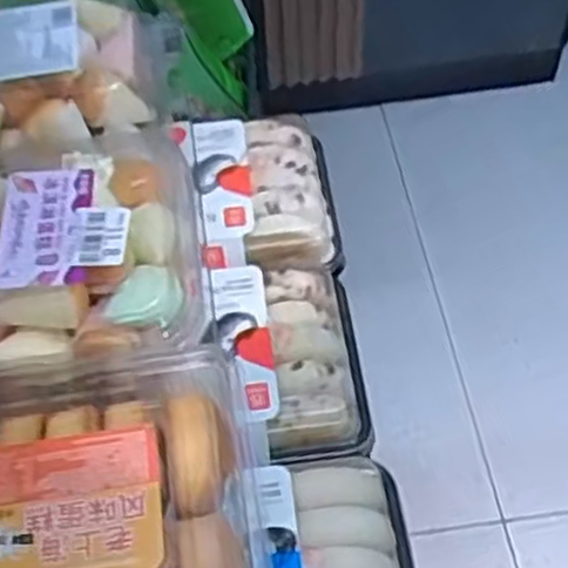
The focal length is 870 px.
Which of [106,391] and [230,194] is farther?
[230,194]

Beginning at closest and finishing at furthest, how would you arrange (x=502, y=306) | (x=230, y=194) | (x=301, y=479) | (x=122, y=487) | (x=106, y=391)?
(x=122, y=487) → (x=106, y=391) → (x=301, y=479) → (x=230, y=194) → (x=502, y=306)

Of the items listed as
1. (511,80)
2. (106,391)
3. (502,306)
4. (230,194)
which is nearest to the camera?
(106,391)

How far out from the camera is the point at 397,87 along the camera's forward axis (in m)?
1.734

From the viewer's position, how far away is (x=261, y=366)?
22.65 inches

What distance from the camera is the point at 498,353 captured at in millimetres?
1943

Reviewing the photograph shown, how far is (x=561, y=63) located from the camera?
1.770 metres

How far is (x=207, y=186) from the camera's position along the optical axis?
670 mm

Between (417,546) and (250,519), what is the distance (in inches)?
32.51

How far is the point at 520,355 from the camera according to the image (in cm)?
197.8

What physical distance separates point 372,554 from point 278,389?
0.123m

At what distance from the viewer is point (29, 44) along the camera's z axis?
0.525 meters

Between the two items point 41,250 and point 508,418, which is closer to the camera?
point 41,250

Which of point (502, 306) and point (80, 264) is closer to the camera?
point (80, 264)

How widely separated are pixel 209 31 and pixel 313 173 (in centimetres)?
52.0

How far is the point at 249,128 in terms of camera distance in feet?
2.317

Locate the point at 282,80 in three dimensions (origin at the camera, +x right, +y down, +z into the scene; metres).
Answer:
(-0.003, -0.367, 1.578)

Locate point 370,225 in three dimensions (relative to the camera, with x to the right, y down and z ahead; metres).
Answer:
(0.177, -0.119, 1.790)

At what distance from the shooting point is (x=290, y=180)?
0.689 metres

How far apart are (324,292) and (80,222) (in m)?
0.237

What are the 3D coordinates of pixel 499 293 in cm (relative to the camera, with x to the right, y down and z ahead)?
(47.4, 2.2, 191.8)

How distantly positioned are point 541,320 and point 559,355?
9.1 cm

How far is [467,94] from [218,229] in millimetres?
1217
